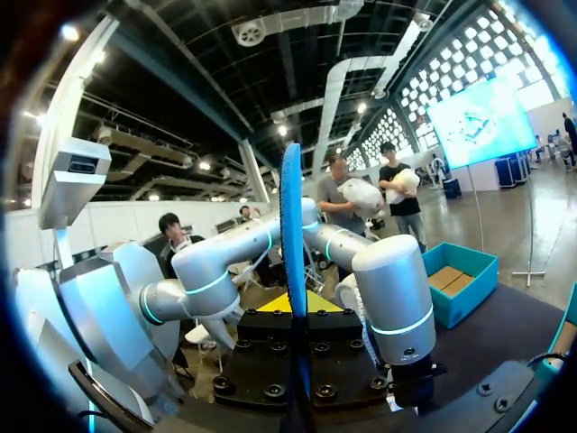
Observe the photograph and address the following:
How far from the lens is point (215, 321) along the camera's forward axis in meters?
1.386

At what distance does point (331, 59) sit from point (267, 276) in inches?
200.58

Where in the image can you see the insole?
[292, 225]

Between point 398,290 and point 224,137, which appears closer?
point 398,290

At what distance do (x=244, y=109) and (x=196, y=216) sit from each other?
3.122 m

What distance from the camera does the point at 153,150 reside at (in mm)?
3325

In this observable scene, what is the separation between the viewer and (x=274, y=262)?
11.588ft

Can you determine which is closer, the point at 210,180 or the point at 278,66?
the point at 278,66

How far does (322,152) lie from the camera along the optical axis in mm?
6798

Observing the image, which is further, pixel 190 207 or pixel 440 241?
pixel 190 207

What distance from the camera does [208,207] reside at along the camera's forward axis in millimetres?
4722

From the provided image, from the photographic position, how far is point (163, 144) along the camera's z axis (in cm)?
352.3

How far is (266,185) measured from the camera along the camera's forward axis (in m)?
6.755

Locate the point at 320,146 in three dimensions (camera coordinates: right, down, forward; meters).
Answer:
(0.726, -2.834, 6.734)

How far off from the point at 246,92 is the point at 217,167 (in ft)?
9.917

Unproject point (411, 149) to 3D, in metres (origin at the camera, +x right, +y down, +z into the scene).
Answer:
(4.184, -2.756, 5.952)

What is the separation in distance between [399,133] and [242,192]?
645.8cm

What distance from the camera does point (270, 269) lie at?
371.6 centimetres
